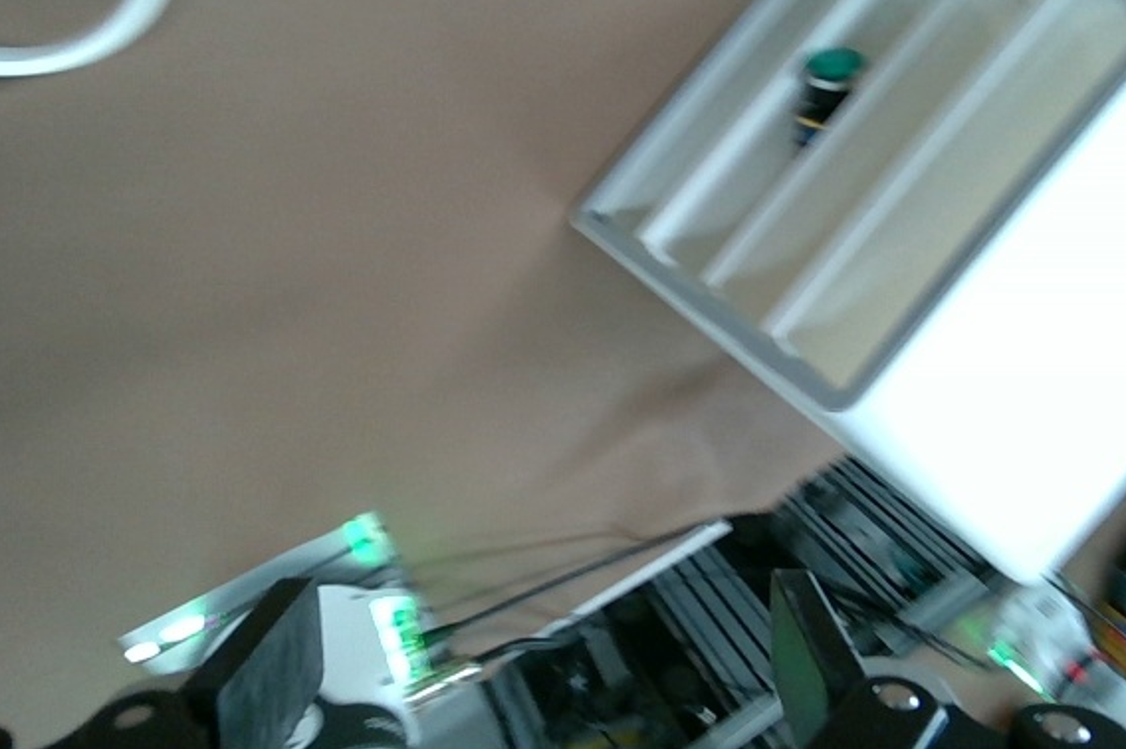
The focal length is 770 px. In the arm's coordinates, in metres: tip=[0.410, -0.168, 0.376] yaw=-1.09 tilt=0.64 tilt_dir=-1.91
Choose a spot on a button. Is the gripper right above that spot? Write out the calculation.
Button: at (829, 88)
Spot straight below the gripper: (287, 118)
Offset right in the image: about 0.323 m
Offset up in the image: about -0.003 m
Image right, in the arm's axes = (cos(yaw), sin(yaw)) = (cos(-1.09), sin(-1.09)) = (0.462, -0.887)
Image up, in the arm's axes = (-sin(yaw), cos(yaw)) = (0.887, 0.462)
Move = offset right * image right + offset up * image up = 0.323 * (0.462, -0.887) + (-0.003) * (0.887, 0.462) = (0.147, -0.288) m
Target = tip + move = (0.410, -0.168) + (0.147, -0.288) = (0.557, -0.456) m
Length of the move = sqrt(0.147^2 + (-0.288)^2) = 0.323 m
Lined up (within 0.02 m)? 0.323 >= 0.02, so no
